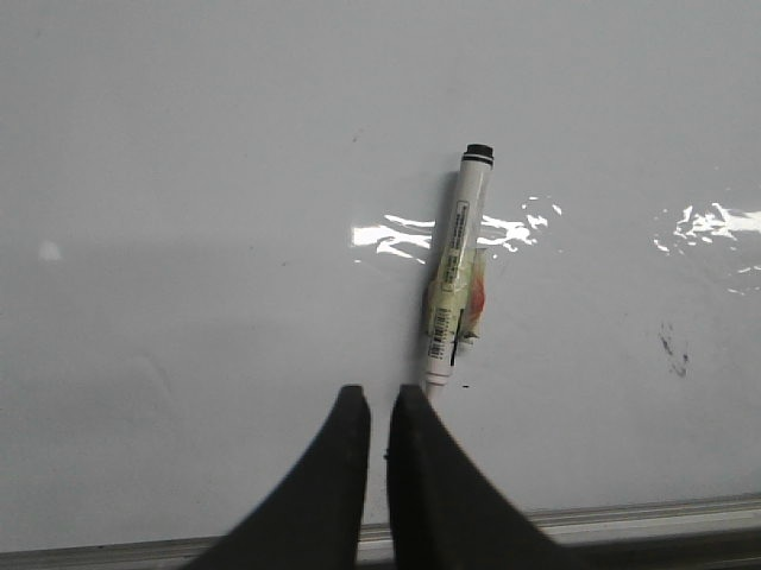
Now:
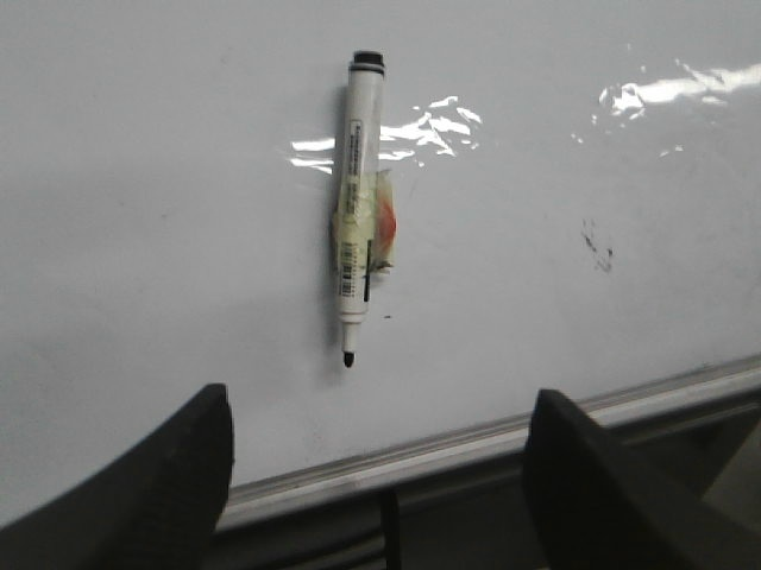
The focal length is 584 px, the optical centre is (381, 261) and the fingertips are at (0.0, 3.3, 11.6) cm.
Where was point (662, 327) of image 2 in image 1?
[734, 441]
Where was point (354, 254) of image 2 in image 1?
[446, 320]
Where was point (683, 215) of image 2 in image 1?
[759, 332]
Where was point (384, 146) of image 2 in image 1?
[482, 229]
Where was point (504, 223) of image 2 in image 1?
[585, 314]
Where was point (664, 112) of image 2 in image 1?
[746, 232]
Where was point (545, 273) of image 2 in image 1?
[620, 368]
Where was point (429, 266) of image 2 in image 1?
[510, 344]
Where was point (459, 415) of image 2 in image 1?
[523, 497]
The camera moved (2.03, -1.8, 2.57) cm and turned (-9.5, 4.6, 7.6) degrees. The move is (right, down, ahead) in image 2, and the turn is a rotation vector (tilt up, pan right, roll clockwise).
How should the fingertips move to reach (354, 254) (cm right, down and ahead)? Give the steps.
Same point in image 1: (446, 320)
Lens distortion: small
Corrected for the turn = (446, 320) rotated by (9.5, -4.6, -7.6) degrees = (400, 217)
Disparity in x = 400 - 354 = 46 px
Pixels from centre = 400 - 381 = 19 px
Depth = (focal length * move right - pixels from centre * move ahead) / disparity = (584 * 2.03 - 19 * 2.57) / 46 = (1185.52 - 48.83) / 46 = 1136.69 / 46 = 24.7 cm
Right of the camera = (x - centre x) * depth / focal length = (354 - 381) * 24.7 / 584 = -1.1 cm
Down from the camera = (y - centre y) * depth / focal length = (254 - 261) * 24.7 / 584 = -0.3 cm
From the fingertips = (right, down, depth) - fingertips = (-1.1, -0.3, 24.7) - (0.0, 3.3, 11.6) = (-1.1, -3.6, 13.1) cm
Between the fingers? no
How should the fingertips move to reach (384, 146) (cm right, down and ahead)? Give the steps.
Same point in image 1: (482, 229)
Lens distortion: small
Corrected for the turn = (482, 229) rotated by (9.5, -4.6, -7.6) degrees = (425, 121)
Disparity in x = 425 - 384 = 41 px
Pixels from centre = 425 - 381 = 44 px
Depth = (focal length * move right - pixels from centre * move ahead) / disparity = (584 * 2.03 - 44 * 2.57) / 41 = (1185.52 - 113.08) / 41 = 1072.44 / 41 = 26.2 cm
Right of the camera = (x - centre x) * depth / focal length = (384 - 381) * 26.2 / 584 = 0.1 cm
Down from the camera = (y - centre y) * depth / focal length = (146 - 261) * 26.2 / 584 = -5.2 cm
From the fingertips = (right, down, depth) - fingertips = (0.1, -5.2, 26.2) - (0.0, 3.3, 11.6) = (0.1, -8.5, 14.6) cm
Between the fingers? no
